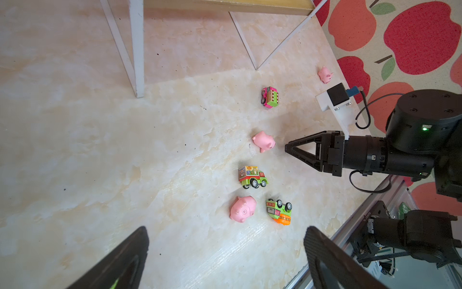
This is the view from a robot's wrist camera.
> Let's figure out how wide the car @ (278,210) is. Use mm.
Looks like 46 mm.
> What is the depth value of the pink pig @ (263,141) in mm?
Roughly 335 mm from the viewpoint.
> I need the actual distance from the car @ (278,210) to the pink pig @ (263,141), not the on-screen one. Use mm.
It's about 127 mm.
